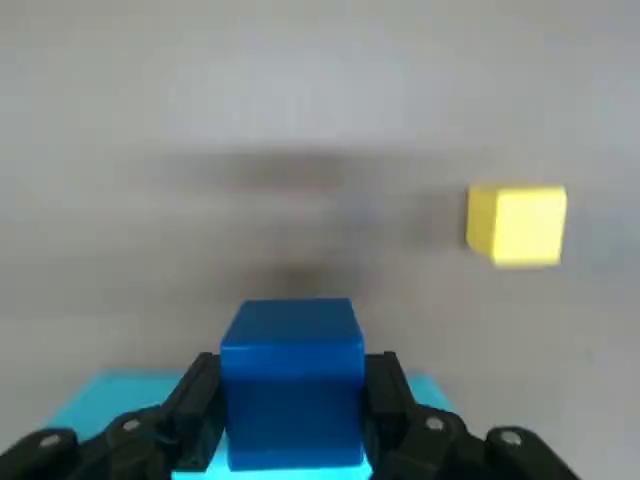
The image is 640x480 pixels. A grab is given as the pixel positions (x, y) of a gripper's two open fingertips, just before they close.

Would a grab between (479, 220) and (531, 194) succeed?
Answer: No

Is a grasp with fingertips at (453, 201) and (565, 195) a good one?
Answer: Yes

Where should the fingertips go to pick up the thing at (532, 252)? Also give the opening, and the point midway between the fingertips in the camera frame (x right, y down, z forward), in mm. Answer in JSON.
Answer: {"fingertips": [[469, 262], [523, 166]], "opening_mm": 82, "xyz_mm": [131, -21, 292]}

